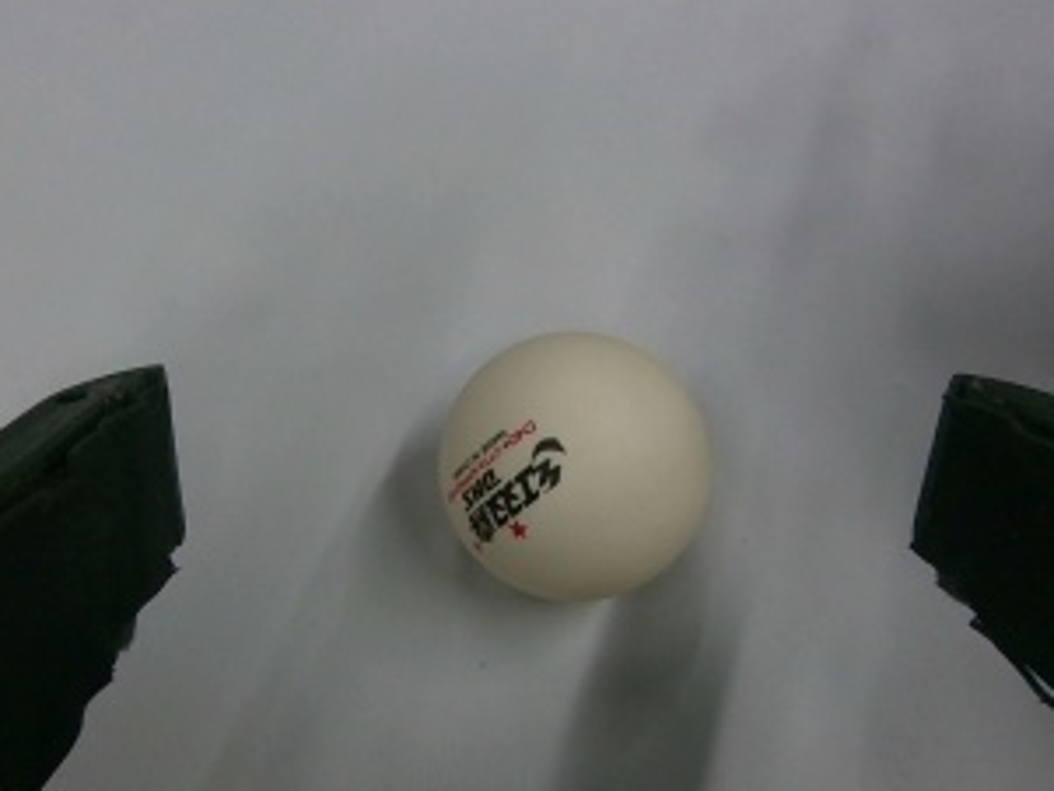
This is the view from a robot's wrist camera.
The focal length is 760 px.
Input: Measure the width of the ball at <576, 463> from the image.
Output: 0.038 metres
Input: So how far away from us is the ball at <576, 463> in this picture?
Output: 0.097 metres, roughly.
